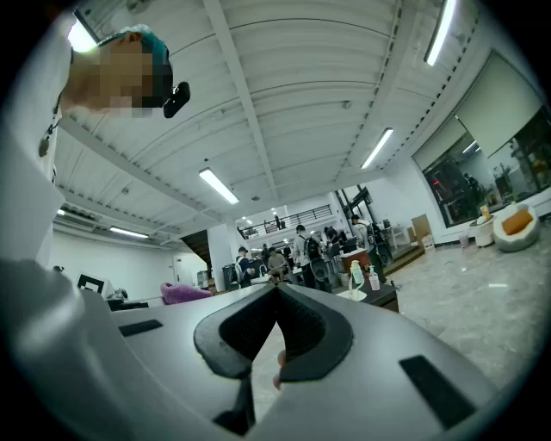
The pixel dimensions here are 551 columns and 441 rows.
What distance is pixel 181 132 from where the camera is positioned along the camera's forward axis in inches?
47.90

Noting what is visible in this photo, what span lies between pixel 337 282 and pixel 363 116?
367.4cm

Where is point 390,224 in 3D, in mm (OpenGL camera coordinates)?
(3691, -146, -3427)

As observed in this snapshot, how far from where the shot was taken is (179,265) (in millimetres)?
3911

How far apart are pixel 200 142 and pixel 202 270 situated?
4.09 metres

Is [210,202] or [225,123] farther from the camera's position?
[210,202]

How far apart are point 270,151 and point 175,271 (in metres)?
4.85

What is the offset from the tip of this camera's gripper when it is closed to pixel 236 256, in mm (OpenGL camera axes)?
(-1097, -953, -3341)

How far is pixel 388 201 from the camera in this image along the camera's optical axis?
360.5 cm

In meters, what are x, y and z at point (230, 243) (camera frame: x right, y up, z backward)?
(-1.297, -0.663, -3.533)

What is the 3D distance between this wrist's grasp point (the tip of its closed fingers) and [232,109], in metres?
1.80

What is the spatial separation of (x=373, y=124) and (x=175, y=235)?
19.312ft

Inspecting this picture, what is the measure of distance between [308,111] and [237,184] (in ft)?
6.23

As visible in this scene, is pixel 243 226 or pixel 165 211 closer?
pixel 165 211

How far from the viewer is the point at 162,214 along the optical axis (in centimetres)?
269.3

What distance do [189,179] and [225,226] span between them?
2.02 metres

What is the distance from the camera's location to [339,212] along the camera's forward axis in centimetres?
460.8

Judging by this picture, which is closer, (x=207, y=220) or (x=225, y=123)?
(x=225, y=123)

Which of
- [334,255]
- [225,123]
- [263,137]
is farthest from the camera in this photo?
[334,255]

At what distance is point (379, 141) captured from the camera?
5.873 ft

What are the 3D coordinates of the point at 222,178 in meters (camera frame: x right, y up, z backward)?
(-1.034, 0.792, -2.344)

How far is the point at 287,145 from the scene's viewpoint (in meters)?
2.01

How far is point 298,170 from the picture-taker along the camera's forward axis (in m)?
2.78

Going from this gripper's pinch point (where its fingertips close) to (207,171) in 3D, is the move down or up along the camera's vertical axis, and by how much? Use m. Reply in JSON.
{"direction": "up", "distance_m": 0.733}

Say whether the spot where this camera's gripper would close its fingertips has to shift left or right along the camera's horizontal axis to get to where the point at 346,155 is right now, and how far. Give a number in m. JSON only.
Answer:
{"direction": "right", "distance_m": 1.609}

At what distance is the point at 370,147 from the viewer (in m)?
2.31

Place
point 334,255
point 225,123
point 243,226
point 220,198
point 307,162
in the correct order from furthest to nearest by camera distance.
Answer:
point 243,226, point 334,255, point 220,198, point 307,162, point 225,123
